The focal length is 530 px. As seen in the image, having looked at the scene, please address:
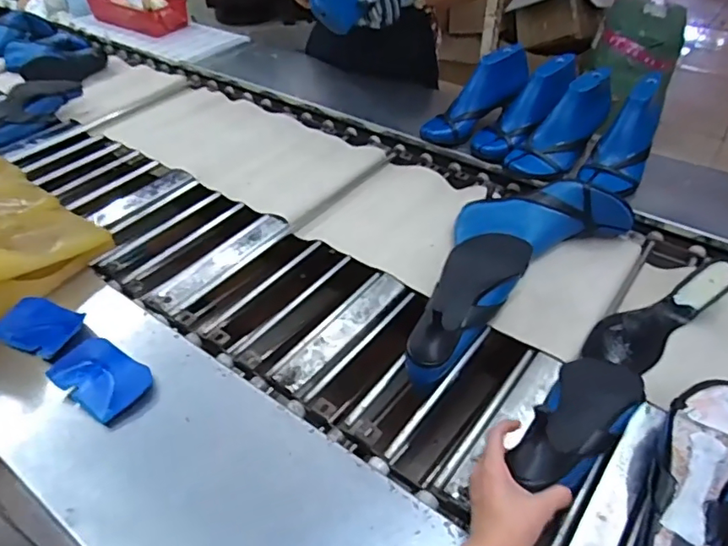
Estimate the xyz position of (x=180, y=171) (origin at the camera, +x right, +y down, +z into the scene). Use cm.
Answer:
(-37.8, -20.8, 109.0)

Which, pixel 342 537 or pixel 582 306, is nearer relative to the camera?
pixel 342 537

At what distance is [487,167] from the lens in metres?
1.044

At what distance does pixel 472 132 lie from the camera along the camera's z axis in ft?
3.566

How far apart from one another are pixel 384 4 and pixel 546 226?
61.3cm

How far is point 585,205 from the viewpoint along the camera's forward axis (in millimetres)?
856

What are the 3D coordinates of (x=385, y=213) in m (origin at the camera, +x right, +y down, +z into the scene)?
(0.040, -0.111, 0.986)

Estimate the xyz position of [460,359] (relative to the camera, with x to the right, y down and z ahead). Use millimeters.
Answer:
(133, 119, 730)

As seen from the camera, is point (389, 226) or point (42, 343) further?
point (389, 226)

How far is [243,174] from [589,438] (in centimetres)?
81.0

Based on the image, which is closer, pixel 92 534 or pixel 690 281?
pixel 92 534

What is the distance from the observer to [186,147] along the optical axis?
115.7 centimetres

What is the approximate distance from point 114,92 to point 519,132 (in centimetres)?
101.5

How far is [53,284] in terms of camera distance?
0.786 m

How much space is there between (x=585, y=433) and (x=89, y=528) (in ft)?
1.761

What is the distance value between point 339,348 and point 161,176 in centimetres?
58.1

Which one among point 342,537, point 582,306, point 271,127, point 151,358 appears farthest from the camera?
point 271,127

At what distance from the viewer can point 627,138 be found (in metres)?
0.938

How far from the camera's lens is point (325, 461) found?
595 mm

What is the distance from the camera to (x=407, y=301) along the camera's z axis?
2.706 ft

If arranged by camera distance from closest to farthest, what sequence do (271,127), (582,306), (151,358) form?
(151,358) < (582,306) < (271,127)

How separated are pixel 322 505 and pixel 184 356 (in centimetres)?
27.6

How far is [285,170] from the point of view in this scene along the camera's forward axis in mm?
1106
